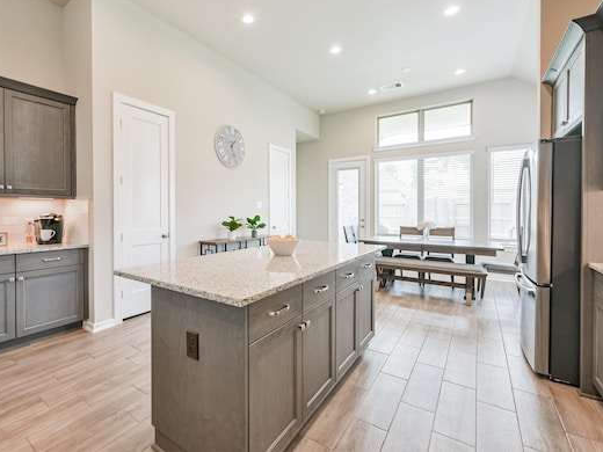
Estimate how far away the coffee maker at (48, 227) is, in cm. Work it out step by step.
Endpoints: (49, 213), (49, 244)
Real size ≈ 31.5 cm
Apparent size = 244 - 213 = 31 px
Focal length ≈ 300 px
Depth = focal length * real size / apparent size = 300 * 31.5 / 31 = 304.8 cm
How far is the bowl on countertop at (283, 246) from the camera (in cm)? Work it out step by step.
Endpoints: (267, 241), (298, 243)
Real size ≈ 21.8 cm
Apparent size = sqrt((298 - 267)^2 + (243 - 241)^2) = 31 px
Depth = focal length * real size / apparent size = 300 * 21.8 / 31 = 211.0 cm
